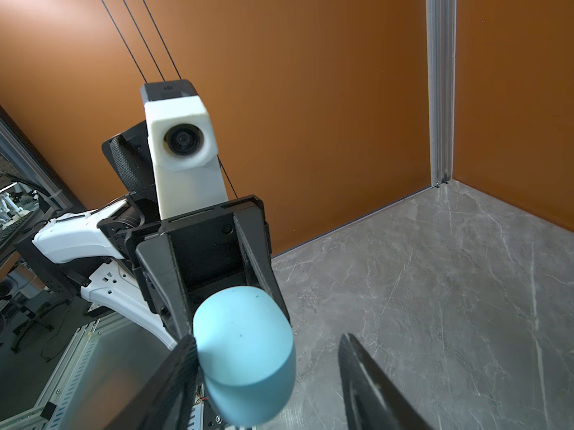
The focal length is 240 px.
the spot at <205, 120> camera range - 0.123m.
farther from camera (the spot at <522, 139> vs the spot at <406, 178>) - The spot at <406, 178>.
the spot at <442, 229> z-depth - 0.638m.
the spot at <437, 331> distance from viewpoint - 0.464m.
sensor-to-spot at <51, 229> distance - 0.303m.
